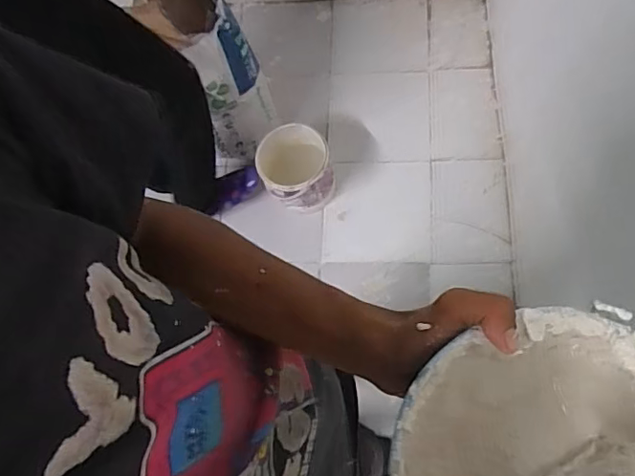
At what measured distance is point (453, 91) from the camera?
1.52 metres

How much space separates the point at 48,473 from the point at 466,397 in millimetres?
258

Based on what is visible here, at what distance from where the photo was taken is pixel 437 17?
153.5 centimetres

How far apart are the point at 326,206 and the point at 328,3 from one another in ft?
2.07

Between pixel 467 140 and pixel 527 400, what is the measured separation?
1.21 meters

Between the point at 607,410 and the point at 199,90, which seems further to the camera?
the point at 199,90

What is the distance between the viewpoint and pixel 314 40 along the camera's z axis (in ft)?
5.13

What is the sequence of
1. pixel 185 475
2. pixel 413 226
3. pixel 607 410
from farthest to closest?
pixel 413 226
pixel 607 410
pixel 185 475

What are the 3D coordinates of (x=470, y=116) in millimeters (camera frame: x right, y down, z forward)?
(440, -349, 1498)

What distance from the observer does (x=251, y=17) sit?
5.487ft

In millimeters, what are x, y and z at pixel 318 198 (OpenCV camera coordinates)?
(4, -104, 1395)

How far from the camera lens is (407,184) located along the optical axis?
1.46 meters

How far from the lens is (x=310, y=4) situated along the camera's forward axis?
1582 millimetres

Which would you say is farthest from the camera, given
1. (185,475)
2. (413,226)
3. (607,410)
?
(413,226)

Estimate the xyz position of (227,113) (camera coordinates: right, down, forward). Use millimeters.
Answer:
(-225, -312, 1347)

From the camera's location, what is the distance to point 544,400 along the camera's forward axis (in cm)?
35.9

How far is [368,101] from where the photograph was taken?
5.089ft

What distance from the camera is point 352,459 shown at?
0.55 metres

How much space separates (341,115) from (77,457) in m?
1.37

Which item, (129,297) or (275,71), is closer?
(129,297)

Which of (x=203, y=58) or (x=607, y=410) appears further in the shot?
(x=203, y=58)

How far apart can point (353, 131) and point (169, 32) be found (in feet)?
1.90

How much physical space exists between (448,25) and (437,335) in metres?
1.41
